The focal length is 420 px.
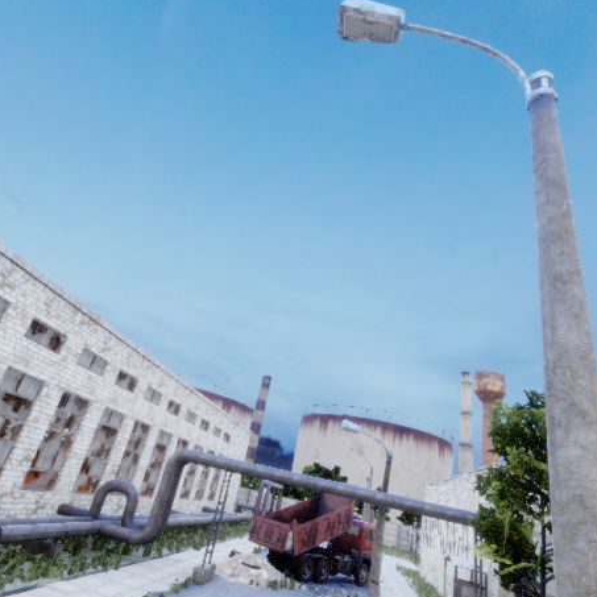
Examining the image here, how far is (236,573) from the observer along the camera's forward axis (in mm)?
23190

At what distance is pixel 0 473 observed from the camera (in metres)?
20.6

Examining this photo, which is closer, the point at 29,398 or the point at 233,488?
the point at 29,398

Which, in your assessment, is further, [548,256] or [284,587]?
[284,587]

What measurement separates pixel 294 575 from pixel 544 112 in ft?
93.5

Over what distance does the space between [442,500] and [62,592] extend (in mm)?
29601

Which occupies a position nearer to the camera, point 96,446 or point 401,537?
point 96,446

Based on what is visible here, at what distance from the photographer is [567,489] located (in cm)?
285

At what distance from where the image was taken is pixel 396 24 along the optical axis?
205 inches

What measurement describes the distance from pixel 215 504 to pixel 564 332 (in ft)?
188

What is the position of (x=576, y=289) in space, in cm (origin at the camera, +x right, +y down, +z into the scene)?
(218, -9, 337)

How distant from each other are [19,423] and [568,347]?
1024 inches

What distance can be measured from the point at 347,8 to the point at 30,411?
23.9 metres

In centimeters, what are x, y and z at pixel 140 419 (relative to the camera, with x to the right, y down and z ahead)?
(-1208, 906, 3257)

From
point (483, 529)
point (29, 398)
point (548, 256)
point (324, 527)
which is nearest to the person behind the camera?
point (548, 256)

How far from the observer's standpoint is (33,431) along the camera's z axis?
22.1 metres

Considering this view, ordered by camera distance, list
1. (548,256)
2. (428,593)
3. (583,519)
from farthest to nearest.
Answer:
(428,593)
(548,256)
(583,519)

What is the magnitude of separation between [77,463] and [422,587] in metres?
27.1

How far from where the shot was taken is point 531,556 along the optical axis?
16.5 m

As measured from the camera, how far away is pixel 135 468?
33.2 metres

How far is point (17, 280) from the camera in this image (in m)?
19.5

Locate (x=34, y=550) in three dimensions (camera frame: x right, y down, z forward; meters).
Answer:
(-11.25, 10.61, 18.54)

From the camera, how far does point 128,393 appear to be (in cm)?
3038
